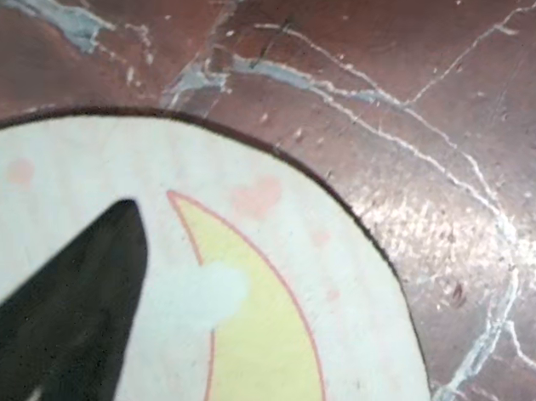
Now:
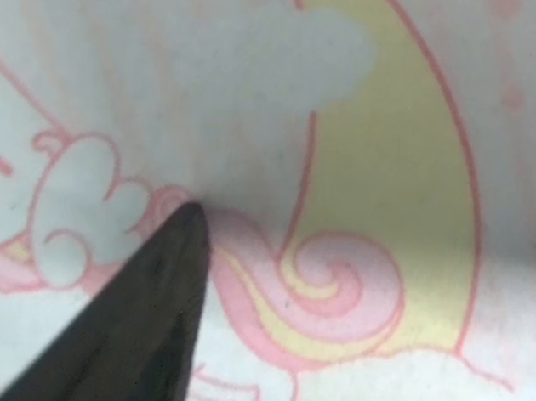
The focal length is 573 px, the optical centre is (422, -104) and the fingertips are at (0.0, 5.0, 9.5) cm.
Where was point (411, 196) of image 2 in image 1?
[277, 373]
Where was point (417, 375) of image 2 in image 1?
out of view
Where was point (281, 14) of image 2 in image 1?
[189, 271]
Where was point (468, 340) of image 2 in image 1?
out of view
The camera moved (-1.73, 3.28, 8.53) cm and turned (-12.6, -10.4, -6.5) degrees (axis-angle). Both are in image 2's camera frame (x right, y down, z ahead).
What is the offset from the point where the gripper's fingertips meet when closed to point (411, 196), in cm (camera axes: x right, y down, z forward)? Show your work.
Same point in image 1: (277, 373)
Lens distortion: small
Without the rotation = (277, 373) rotated by (12.6, 10.4, 6.5) degrees = (358, 169)
Disparity in x = 358 - 411 = -53 px
Pixels from centre = 358 - 422 = -64 px
Depth = (focal length * move right - pixels from centre * move ahead) / disparity = (573 * (-1.73) - (-64) * 8.53) / (-53) = (-991.29 - (-545.92)) / (-53) = -445.37 / (-53) = 8.4 cm
Right of the camera ≈ -0.2 cm
Down from the camera ≈ 4.1 cm
Offset = (right, down, depth) - fingertips = (-0.2, 4.1, 8.4) - (0.0, 5.0, 9.5) = (-0.2, -0.9, -1.1) cm
Is that point where the fingertips would close? maybe
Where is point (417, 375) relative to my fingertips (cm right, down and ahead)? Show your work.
Same point in image 1: out of view, so can't triangulate
Estimated depth ≈ 10.2 cm
Right of the camera ≈ -0.1 cm
Down from the camera ≈ 8.0 cm
Offset = (right, down, depth) - fingertips = (-0.1, 8.0, 10.2) - (0.0, 5.0, 9.5) = (-0.1, 3.0, 0.7) cm
Is that point where the fingertips would close? no
